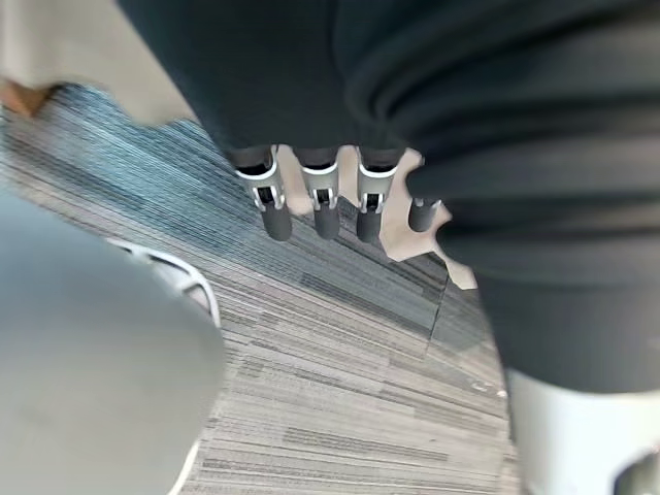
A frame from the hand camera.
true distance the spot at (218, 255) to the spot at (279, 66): 16.0 inches.
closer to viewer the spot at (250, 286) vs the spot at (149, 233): The spot at (149, 233).
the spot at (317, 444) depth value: 21.3 inches.
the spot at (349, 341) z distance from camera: 22.4 inches.
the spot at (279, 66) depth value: 2.5 inches.
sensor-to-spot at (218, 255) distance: 17.3 inches.
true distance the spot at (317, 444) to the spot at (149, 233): 17.1 inches.
